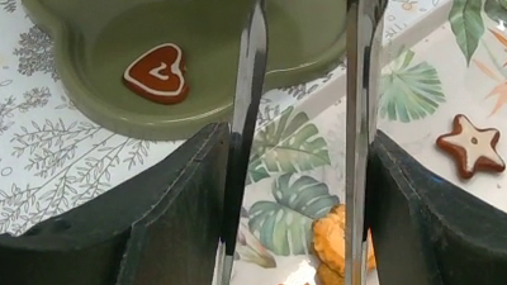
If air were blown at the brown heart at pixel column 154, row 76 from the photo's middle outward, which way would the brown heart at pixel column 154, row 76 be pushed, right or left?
Left

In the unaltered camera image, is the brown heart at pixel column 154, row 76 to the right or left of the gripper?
Left

